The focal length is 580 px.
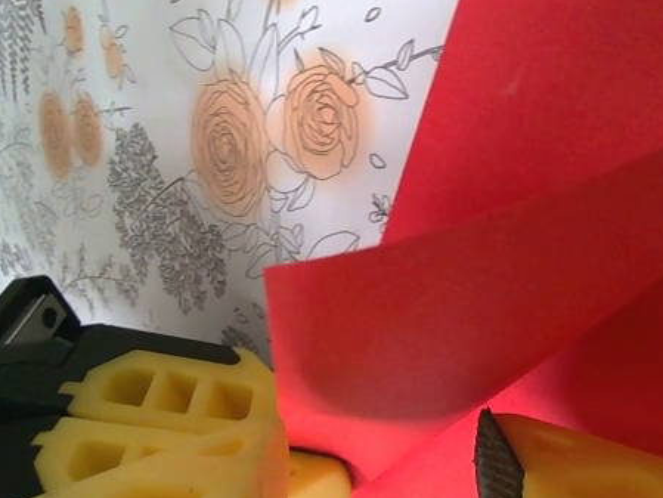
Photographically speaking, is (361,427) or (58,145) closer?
(361,427)

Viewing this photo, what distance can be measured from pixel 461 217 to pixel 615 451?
0.049 meters

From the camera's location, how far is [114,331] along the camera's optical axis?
153 mm

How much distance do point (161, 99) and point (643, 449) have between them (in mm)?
166

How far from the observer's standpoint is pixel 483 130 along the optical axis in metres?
0.101

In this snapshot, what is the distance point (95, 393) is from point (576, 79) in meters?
0.121

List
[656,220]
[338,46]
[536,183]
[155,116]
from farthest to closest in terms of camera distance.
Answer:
[155,116] > [338,46] > [536,183] > [656,220]

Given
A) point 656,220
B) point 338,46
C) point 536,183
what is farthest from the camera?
point 338,46

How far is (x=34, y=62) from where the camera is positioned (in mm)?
277

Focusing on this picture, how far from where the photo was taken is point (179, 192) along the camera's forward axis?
0.192 metres

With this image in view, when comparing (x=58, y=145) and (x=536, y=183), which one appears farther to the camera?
(x=58, y=145)

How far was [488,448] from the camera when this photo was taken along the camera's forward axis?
86mm

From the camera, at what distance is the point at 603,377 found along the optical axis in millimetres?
88

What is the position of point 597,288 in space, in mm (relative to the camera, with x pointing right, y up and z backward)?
(34, -5, -70)

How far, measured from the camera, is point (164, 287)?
21.2 cm

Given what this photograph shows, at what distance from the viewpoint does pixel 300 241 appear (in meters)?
0.147

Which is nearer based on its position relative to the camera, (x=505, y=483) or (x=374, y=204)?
(x=505, y=483)

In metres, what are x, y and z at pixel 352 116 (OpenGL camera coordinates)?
(0.005, 0.029, -0.125)

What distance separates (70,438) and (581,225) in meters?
0.113

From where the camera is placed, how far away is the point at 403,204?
118mm

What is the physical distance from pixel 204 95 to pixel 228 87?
0.013 metres

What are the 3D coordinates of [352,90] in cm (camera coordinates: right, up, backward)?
(0.5, 3.4, -12.4)

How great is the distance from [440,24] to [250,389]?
9.3cm
